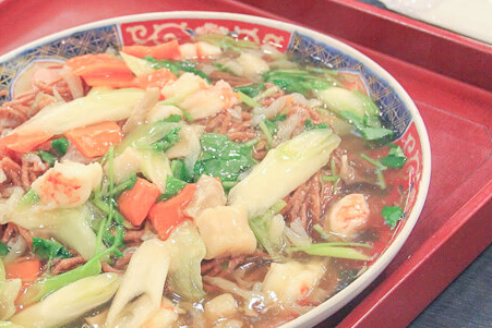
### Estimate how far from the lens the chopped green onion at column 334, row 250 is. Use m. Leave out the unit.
0.463

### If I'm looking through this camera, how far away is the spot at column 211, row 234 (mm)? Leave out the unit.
459

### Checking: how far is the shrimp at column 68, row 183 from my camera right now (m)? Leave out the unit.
0.473

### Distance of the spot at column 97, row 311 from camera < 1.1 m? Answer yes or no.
Yes

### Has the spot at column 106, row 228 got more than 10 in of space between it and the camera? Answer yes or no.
Yes

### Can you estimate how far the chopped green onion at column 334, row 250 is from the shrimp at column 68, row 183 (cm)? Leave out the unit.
11.7

